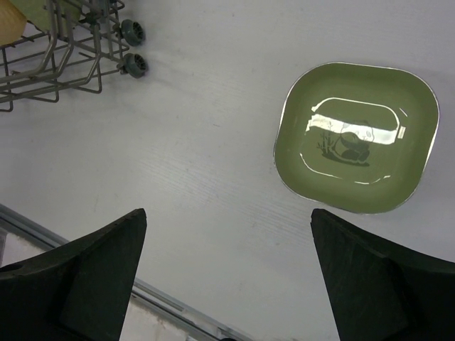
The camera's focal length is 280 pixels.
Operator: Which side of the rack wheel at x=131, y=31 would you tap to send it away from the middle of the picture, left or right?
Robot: right
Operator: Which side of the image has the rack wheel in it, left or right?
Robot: left
